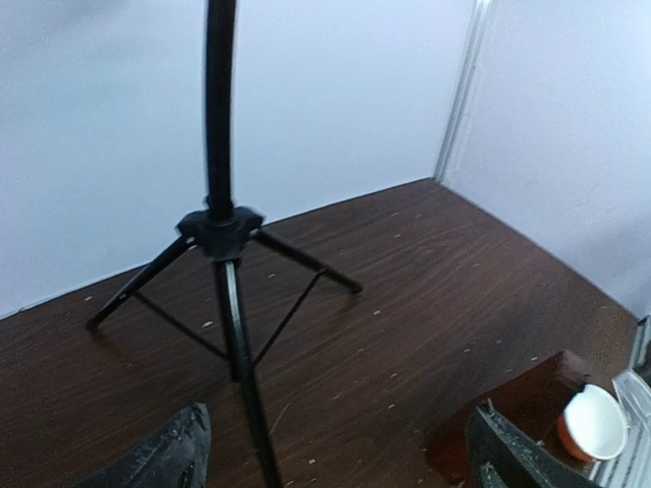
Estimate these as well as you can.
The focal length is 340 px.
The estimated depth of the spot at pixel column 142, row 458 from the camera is 6 centimeters.
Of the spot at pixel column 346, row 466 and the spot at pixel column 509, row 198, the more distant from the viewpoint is the spot at pixel column 509, row 198.
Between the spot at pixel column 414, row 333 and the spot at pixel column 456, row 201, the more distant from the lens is the spot at pixel column 456, row 201.
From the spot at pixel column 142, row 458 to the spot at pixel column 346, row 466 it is 33 centimeters.
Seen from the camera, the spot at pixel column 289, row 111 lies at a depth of 57 centimeters.
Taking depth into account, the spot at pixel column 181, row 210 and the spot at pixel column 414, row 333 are 43 centimeters apart.
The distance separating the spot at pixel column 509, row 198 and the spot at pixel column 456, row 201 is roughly 16 centimeters.
